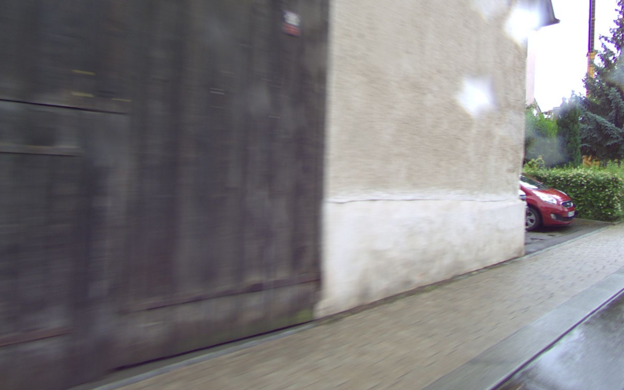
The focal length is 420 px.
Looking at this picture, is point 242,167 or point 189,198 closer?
point 189,198

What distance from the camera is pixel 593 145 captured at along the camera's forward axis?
2395cm

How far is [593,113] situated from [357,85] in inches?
976

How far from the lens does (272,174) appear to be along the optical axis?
366cm

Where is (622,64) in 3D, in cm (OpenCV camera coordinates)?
(1726, -696, 2253)

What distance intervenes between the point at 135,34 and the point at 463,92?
14.2 ft

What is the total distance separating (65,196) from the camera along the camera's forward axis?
267 cm

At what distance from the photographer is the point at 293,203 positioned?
12.6 feet

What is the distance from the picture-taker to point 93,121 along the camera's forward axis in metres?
2.73

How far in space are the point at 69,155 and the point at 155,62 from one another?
84 cm

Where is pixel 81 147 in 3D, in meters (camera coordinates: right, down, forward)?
(-1.49, -0.30, 2.69)

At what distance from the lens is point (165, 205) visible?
10.2 feet

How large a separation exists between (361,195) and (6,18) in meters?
3.25

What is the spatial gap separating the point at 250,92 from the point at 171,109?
69 cm

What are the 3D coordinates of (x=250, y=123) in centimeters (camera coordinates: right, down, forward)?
(-52, -59, 351)

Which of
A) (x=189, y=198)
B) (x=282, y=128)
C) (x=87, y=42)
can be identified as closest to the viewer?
(x=87, y=42)

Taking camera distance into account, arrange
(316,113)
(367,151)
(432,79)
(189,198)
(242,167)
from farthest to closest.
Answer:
(432,79)
(367,151)
(316,113)
(242,167)
(189,198)

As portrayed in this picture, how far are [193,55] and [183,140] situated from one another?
62cm

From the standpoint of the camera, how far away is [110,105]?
2.78 meters

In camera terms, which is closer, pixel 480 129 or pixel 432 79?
pixel 432 79

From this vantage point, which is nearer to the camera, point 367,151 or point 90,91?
point 90,91

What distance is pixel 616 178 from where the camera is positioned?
1108cm

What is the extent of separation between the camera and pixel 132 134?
293cm
